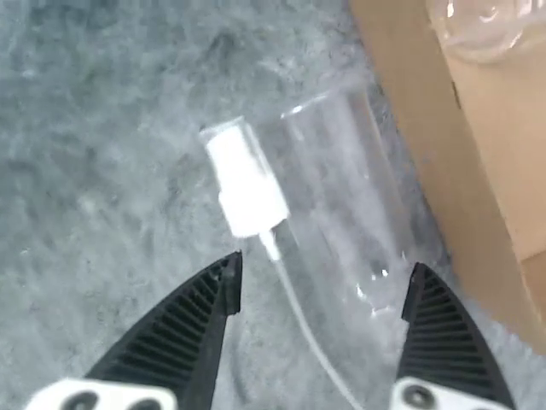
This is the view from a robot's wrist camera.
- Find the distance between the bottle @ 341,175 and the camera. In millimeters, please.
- 170 mm
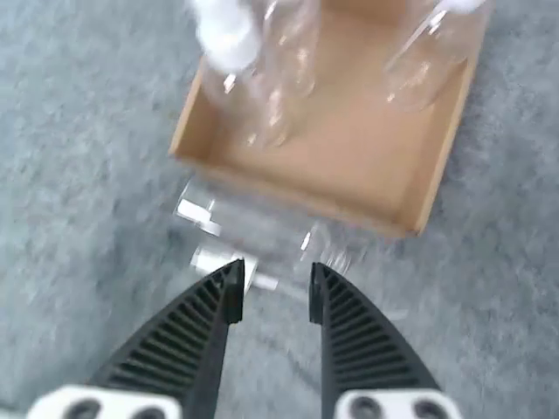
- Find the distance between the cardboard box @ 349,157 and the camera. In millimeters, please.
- 287 mm
